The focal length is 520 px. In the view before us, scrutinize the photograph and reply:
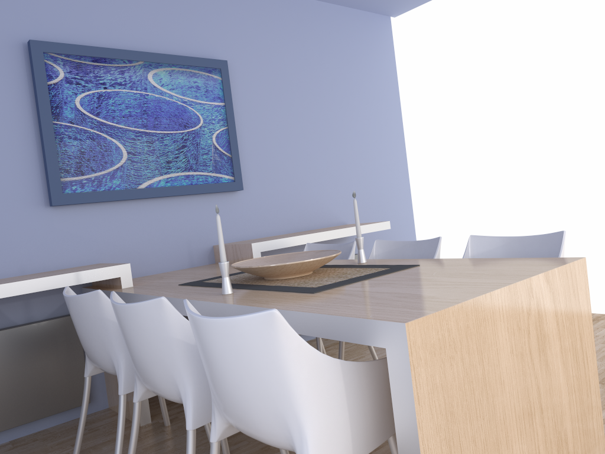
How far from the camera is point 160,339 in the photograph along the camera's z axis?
65.0 inches

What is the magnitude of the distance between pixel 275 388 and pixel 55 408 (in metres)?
2.10

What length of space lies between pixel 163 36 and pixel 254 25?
2.51 feet

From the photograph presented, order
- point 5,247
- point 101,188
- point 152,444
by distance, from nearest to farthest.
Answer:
1. point 152,444
2. point 5,247
3. point 101,188

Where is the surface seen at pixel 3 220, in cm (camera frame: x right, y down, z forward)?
(-157, -4, 276)

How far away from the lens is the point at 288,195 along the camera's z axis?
4.00m

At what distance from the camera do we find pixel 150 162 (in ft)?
10.6

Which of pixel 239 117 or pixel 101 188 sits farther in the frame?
pixel 239 117

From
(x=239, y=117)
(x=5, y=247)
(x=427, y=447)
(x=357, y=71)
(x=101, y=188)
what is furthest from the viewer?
(x=357, y=71)

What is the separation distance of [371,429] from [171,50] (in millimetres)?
2877

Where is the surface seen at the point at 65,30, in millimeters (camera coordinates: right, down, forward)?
(-1361, -1130, 3013)

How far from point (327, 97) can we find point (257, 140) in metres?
0.83

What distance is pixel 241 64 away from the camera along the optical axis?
3.78 meters

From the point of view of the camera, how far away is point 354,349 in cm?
364

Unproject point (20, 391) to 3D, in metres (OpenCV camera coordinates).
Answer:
(-1.45, 0.85, 2.70)

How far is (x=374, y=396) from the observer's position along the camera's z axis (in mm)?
1347

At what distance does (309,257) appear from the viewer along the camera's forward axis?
2.50m

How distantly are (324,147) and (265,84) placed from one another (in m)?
0.71

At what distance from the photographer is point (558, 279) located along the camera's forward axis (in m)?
1.70

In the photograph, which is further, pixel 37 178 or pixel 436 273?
pixel 37 178

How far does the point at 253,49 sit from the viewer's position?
12.7 feet

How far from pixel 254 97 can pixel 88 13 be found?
121cm

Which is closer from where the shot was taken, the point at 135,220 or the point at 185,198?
the point at 135,220
